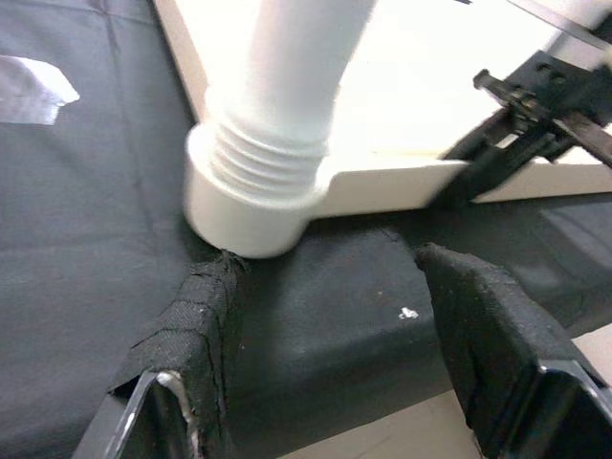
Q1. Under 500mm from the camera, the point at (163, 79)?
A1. Yes.

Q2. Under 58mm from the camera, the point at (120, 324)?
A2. No.

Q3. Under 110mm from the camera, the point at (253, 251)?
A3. No.

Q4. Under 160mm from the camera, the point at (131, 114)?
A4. No.

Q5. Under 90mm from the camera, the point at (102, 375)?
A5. No.

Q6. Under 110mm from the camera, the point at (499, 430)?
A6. Yes.

